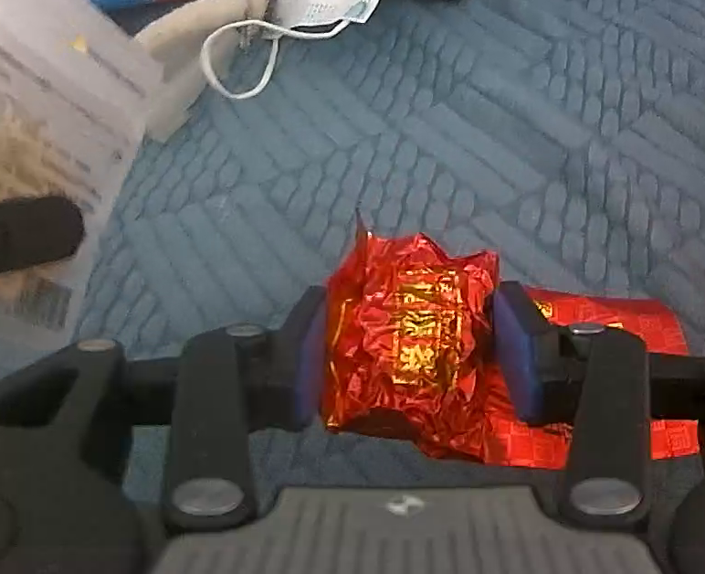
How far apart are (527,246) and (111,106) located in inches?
5.91

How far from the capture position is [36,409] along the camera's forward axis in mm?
81

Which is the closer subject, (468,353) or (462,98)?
(468,353)

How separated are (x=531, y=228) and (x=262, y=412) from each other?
0.169 m

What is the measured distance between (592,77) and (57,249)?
0.720ft

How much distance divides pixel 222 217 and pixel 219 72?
0.258 ft

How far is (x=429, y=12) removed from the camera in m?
0.299

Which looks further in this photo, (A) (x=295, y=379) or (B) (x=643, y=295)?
(B) (x=643, y=295)

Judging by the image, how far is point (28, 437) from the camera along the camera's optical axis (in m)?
0.067

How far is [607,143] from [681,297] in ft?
0.234

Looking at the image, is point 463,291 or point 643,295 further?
point 643,295

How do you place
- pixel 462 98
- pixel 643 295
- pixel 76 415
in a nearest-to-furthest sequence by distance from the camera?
pixel 76 415
pixel 643 295
pixel 462 98

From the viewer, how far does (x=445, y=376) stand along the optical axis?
0.418 feet

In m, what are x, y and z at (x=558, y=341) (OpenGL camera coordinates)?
(0.031, -0.009, -0.099)

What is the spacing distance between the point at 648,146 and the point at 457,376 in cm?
16.8

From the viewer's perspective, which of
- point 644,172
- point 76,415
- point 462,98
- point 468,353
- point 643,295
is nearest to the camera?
point 76,415

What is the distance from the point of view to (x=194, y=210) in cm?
27.2

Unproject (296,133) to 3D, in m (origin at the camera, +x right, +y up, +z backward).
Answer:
(-0.024, 0.065, -0.282)

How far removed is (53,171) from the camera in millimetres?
184

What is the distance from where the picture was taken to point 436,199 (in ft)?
0.832

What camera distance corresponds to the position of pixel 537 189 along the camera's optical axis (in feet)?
0.809

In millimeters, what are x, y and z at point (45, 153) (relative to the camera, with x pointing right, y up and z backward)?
(-91, 35, -180)

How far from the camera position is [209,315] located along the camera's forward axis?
248mm
